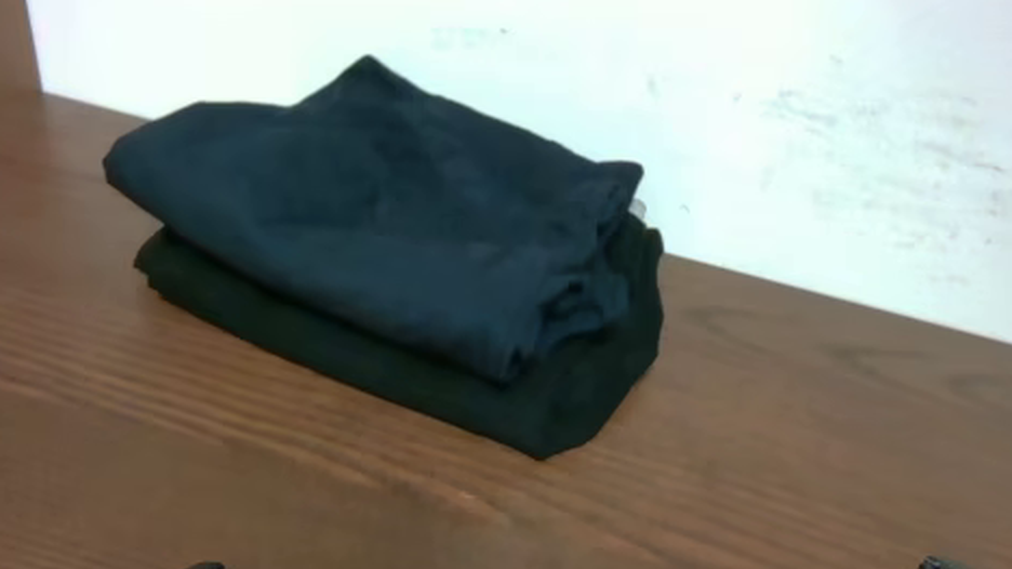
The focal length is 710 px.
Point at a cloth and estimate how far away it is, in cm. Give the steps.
Position in the image: (379, 200)
Edges: (170, 114), (625, 297)
Span in pixels = √((625 - 170)² + (297 - 114)²) = 490 px
Physical span ≈ 27.6 cm
Distance = focal length × physical span / span in pixels = 710 × 27.6 / 490 = 40.0 cm
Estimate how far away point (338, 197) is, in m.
0.407
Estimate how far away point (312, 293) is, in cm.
35.3
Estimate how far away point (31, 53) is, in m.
0.609
